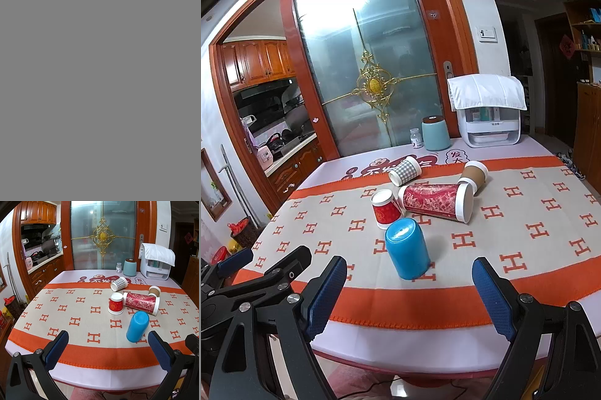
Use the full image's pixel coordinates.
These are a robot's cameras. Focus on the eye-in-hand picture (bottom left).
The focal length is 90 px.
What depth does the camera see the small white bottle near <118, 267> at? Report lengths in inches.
30.5 in

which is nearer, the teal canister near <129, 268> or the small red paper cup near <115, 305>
The small red paper cup

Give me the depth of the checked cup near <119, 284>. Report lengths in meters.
0.535 m

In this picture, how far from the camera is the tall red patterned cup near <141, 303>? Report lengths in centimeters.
39.3 cm

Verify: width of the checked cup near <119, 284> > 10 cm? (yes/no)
No

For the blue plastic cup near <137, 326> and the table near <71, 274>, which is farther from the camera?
The table

